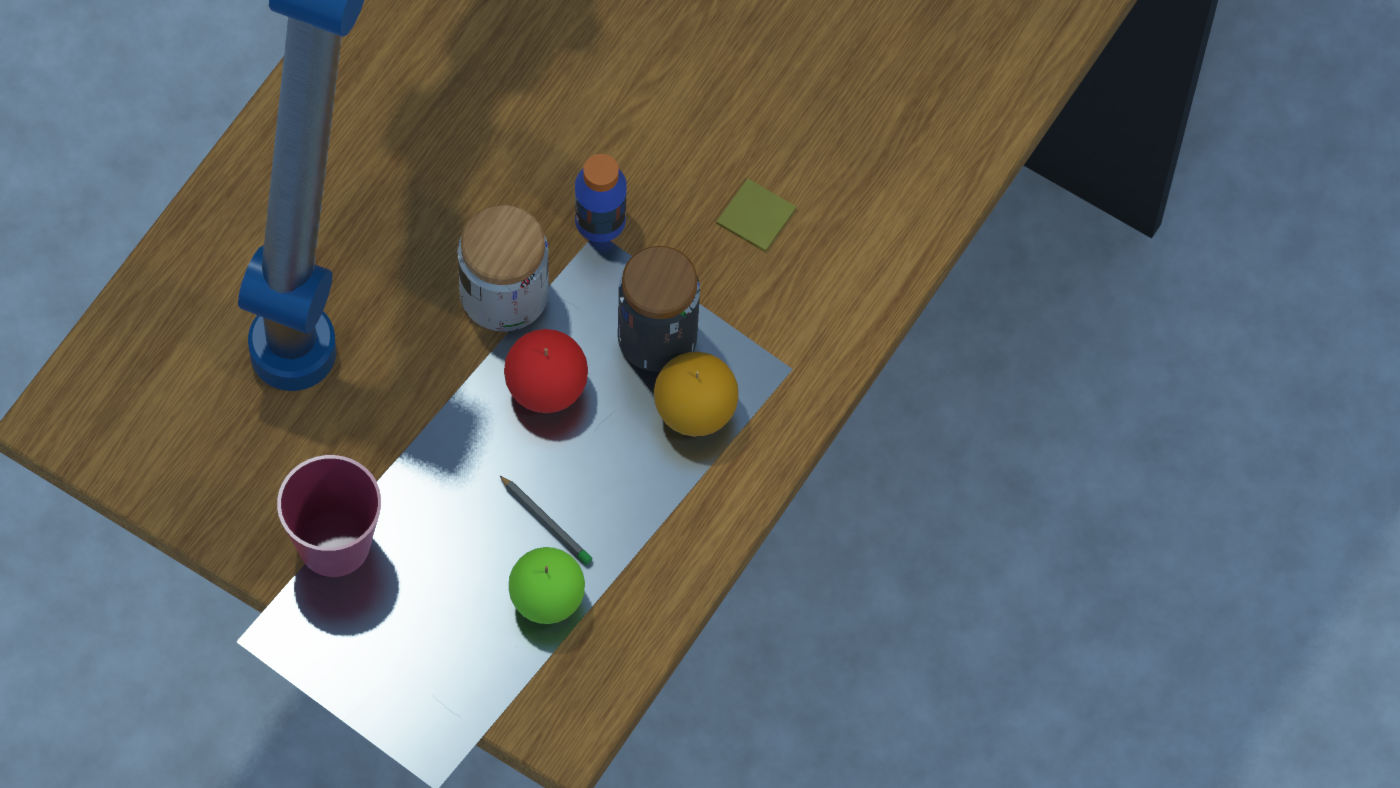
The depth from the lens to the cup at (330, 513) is 13.1 feet.
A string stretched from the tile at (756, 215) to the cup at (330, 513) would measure 1.5 feet.
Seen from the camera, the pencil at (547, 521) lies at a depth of 13.1 feet.
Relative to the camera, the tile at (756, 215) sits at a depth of 13.5 feet.
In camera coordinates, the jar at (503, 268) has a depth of 13.0 feet.
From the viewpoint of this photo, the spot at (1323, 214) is 16.5 feet away.
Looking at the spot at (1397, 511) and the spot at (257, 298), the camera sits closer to the spot at (257, 298).
